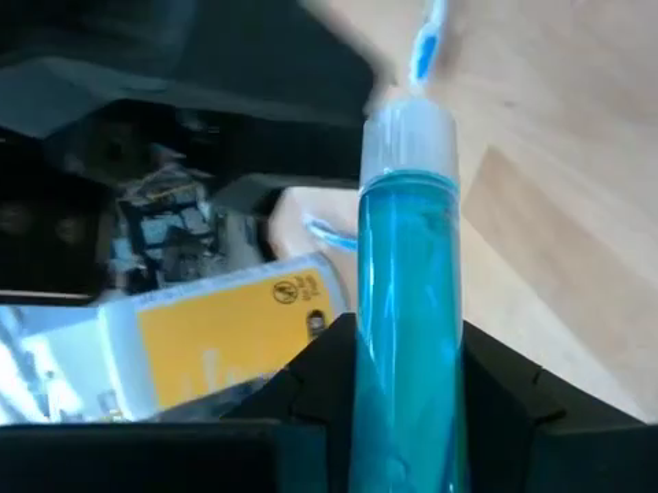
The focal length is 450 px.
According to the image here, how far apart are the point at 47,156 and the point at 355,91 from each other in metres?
0.10

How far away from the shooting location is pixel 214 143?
159 mm

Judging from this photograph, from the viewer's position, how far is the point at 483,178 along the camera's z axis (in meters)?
0.24

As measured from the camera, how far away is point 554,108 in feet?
0.63

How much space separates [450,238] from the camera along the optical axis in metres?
0.08

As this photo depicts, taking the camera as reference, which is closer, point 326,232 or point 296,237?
point 326,232

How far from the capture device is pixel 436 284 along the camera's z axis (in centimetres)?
7.9

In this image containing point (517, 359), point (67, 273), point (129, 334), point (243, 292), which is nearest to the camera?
point (517, 359)

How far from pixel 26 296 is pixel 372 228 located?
0.353 ft

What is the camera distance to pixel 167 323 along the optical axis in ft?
1.23

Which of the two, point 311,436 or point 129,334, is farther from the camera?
point 129,334

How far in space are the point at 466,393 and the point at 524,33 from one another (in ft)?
0.60

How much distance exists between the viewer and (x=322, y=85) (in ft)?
0.27

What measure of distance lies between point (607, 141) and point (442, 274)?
141mm

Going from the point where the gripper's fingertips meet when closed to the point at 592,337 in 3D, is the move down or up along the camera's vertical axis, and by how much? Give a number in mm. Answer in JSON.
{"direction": "down", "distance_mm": 22}

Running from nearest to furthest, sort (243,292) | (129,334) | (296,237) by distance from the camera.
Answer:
(129,334), (243,292), (296,237)

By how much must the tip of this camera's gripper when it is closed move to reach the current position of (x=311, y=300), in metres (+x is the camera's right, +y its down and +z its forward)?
(-0.032, 0.031, 0.315)

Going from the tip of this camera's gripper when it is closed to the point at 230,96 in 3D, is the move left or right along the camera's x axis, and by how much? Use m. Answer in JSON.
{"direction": "left", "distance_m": 0.034}

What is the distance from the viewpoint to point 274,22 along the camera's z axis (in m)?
0.08

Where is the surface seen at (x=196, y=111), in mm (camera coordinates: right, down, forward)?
(-44, -45, 152)

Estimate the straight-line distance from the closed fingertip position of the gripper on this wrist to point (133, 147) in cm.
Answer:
9.9

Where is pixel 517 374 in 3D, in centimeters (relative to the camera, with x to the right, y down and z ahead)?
(3.1, 2.1, 7.1)

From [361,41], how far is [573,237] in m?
0.21

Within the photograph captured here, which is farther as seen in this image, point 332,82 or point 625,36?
point 625,36

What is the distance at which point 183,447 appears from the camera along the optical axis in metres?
0.04

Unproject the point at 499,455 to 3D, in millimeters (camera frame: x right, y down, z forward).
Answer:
(27, 33, 69)
